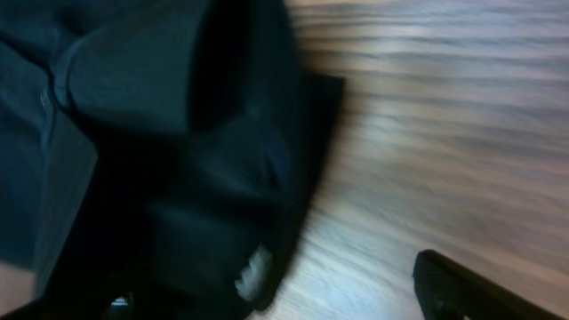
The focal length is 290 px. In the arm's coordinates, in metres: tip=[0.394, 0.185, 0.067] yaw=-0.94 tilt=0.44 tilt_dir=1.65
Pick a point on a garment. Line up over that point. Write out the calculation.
Garment: pixel (169, 164)
Spot straight below the gripper: (331, 196)
Gap right in the picture ≈ -0.094 m
Gap up in the picture ≈ 0.014 m
Picture right, in the arm's axes = (cos(yaw), sin(yaw)) = (cos(-0.94), sin(-0.94)) = (0.590, -0.808)
Picture up, in the arm's axes = (-sin(yaw), cos(yaw)) = (0.808, 0.590)
Move = gap right × picture right + gap up × picture up = -0.094 × (0.590, -0.808) + 0.014 × (0.808, 0.590) = (-0.044, 0.084) m
Target = tip + move = (0.394, 0.185) + (-0.044, 0.084) = (0.350, 0.269) m
Distance to move = √((-0.044)² + 0.084²) = 0.095 m
Lined up before moving (within 0.02 m)? 0.095 ≥ 0.02, so no
